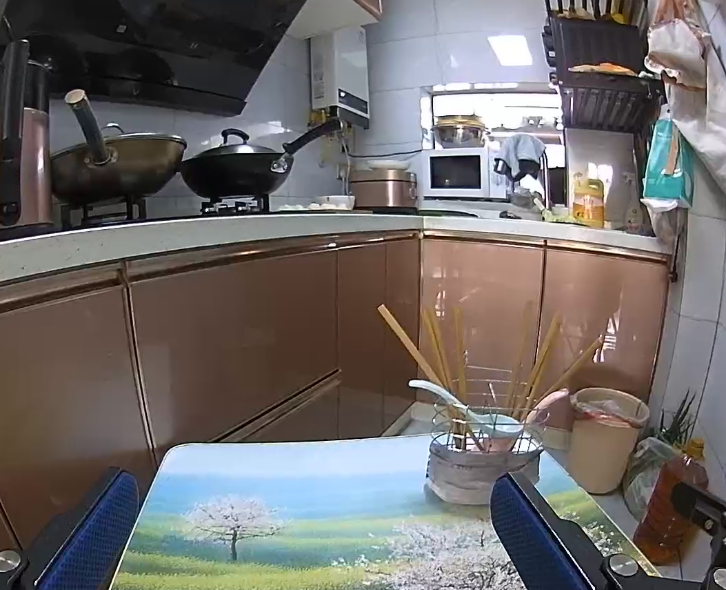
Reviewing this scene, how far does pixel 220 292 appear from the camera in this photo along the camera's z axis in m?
0.669

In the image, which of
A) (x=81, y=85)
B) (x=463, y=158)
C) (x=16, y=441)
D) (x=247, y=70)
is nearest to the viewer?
(x=16, y=441)

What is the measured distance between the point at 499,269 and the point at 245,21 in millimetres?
1119

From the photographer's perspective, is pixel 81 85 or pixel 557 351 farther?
pixel 557 351

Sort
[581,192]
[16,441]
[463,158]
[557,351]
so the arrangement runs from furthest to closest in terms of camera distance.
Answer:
[463,158], [581,192], [557,351], [16,441]

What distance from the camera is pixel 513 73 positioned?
175.1 centimetres

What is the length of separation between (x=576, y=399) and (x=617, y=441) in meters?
0.193

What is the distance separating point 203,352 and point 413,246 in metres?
0.953

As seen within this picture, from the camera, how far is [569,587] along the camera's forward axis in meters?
0.064

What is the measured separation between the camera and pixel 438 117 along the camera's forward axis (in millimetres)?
1944

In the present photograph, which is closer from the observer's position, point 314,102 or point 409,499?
point 409,499

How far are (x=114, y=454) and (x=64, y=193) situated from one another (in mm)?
504

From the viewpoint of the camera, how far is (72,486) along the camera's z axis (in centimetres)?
42.1

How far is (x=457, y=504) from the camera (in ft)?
1.559

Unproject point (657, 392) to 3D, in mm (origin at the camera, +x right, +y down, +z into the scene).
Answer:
(960, 273, 1102)

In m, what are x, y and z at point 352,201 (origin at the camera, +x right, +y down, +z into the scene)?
(-0.039, -0.410, 1.826)

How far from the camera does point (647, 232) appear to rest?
3.880ft

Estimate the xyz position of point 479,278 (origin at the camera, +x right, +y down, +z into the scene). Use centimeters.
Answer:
(40.4, -6.3, 143.8)

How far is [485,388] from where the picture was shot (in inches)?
58.36

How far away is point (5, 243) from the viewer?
0.338 meters

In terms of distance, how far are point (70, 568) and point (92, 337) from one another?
0.493 m

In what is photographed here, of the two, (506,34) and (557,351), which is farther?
(506,34)

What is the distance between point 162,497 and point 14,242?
36.7 centimetres
